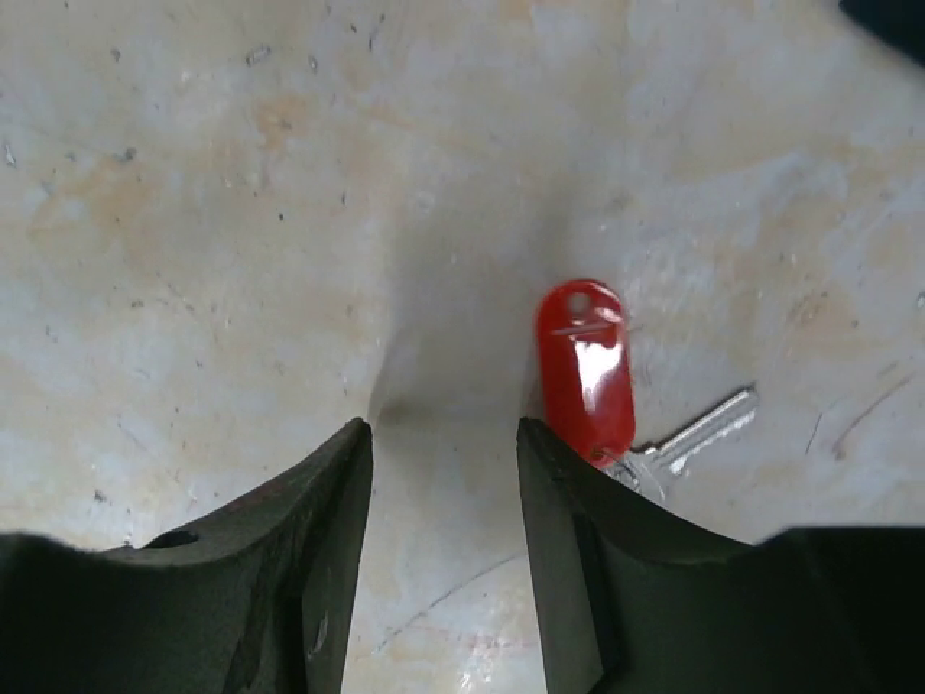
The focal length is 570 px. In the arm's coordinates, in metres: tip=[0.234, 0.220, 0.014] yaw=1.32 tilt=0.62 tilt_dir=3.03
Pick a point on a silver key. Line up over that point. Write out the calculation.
Silver key: pixel (646, 469)
Going straight down, the gripper lands at: (449, 423)
Error right in the picture ≈ 0.052 m
Error up in the picture ≈ -0.011 m
Picture right, in the arm's axes = (cos(yaw), sin(yaw)) = (cos(1.32), sin(1.32)) = (0.248, 0.969)
Picture up, in the arm's axes = (-sin(yaw), cos(yaw)) = (-0.969, 0.248)
Move = error right × picture right + error up × picture up = 0.052 × (0.248, 0.969) + (-0.011) × (-0.969, 0.248) = (0.024, 0.048) m
New position = tip + move = (0.234, 0.220) + (0.024, 0.048) = (0.258, 0.268) m
Distance to move = √(0.024² + 0.048²) = 0.054 m
Lined up before the move (within 0.02 m)? 0.054 ≥ 0.02, so no
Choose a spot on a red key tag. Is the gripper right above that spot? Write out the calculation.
Red key tag: pixel (583, 336)
Going straight down, the gripper lands at: (449, 423)
Error right in the picture ≈ 0.033 m
Error up in the picture ≈ 0.025 m
Picture right, in the arm's axes = (cos(yaw), sin(yaw)) = (cos(1.32), sin(1.32)) = (0.248, 0.969)
Picture up, in the arm's axes = (-sin(yaw), cos(yaw)) = (-0.969, 0.248)
Move = error right × picture right + error up × picture up = 0.033 × (0.248, 0.969) + 0.025 × (-0.969, 0.248) = (-0.016, 0.038) m
New position = tip + move = (0.234, 0.220) + (-0.016, 0.038) = (0.218, 0.258) m
Distance to move = √((-0.016)² + 0.038²) = 0.041 m
Lined up (within 0.02 m)? 0.041 ≥ 0.02, so no
